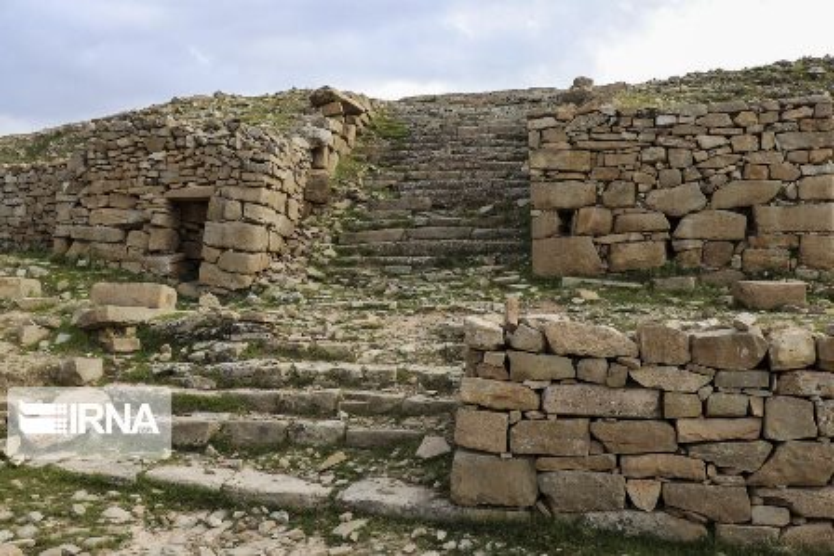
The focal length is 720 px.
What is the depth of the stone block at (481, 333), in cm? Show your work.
Edge pixels: (463, 332), (504, 332)
Real size ≈ 29.4 cm
Apparent size = 504 − 463 = 41 px
Distance from the camera = focal length × real size / apparent size = 720 × 29.4 / 41 = 516.3 cm
